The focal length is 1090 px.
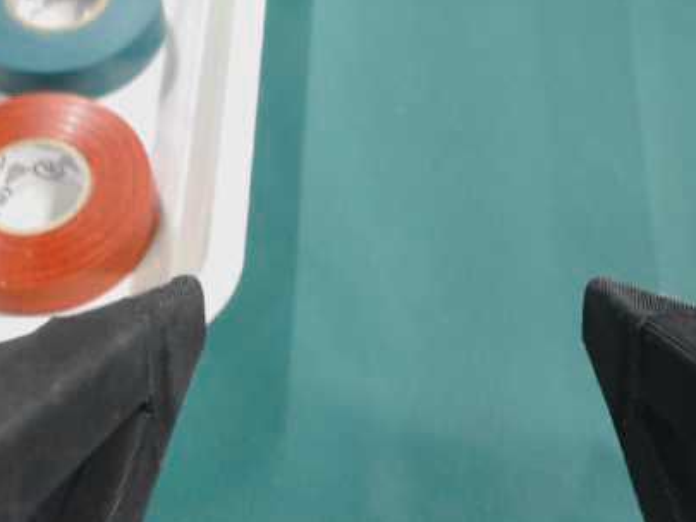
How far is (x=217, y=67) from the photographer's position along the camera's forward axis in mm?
388

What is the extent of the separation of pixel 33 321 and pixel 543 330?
161 millimetres

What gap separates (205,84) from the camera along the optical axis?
0.395 m

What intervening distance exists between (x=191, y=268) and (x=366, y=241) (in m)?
0.060

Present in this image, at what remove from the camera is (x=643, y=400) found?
139 millimetres

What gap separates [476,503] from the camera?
0.314 meters

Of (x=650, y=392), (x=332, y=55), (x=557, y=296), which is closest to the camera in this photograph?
(x=650, y=392)

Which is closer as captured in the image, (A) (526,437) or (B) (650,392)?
(B) (650,392)

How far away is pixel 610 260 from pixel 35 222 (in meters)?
0.191

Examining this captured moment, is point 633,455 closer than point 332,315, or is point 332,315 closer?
point 633,455

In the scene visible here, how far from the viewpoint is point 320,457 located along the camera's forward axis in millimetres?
322

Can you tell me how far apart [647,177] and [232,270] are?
0.503 ft

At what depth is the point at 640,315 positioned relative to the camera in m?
0.138

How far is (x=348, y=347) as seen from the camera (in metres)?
0.342

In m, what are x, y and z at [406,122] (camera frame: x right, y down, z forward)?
(0.021, -0.049, 0.389)

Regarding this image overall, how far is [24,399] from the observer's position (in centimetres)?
10.9

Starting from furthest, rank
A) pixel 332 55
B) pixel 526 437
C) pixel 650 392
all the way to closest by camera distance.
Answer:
1. pixel 332 55
2. pixel 526 437
3. pixel 650 392

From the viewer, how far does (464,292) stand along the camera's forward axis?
1.155 feet

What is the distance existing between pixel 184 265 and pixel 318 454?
3.01 inches

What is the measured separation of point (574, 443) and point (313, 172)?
0.128 meters

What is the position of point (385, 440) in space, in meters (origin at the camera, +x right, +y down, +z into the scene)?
(0.011, 0.053, 0.325)

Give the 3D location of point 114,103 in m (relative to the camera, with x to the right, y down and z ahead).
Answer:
(-0.084, -0.056, 0.394)

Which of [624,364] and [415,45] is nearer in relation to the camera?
[624,364]
